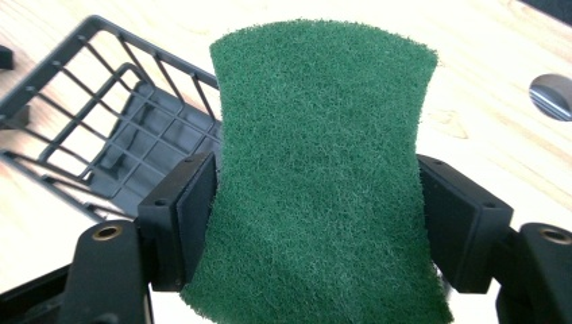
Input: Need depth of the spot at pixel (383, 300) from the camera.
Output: It's roughly 3.0 inches from the lens.
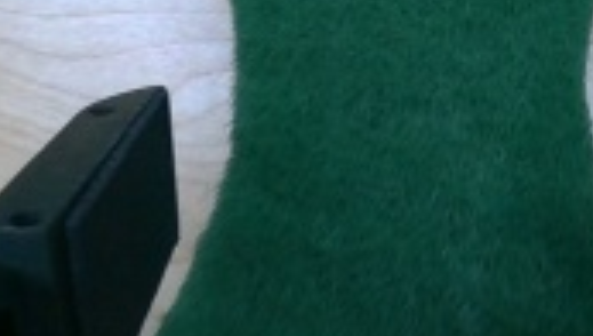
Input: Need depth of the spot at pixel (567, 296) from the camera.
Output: It's roughly 4.4 inches from the lens.
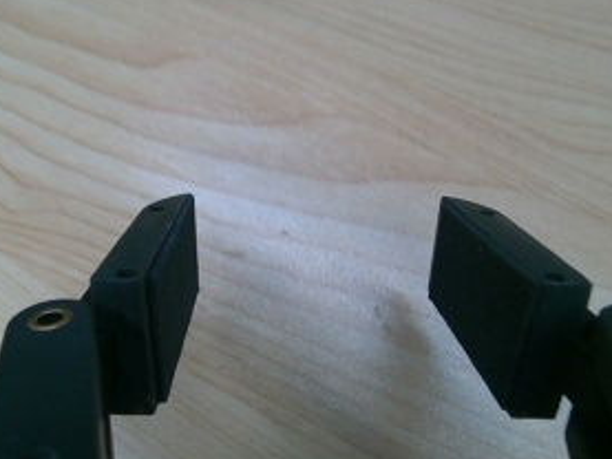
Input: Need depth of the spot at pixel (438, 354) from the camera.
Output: It's roughly 4.5 inches from the lens.
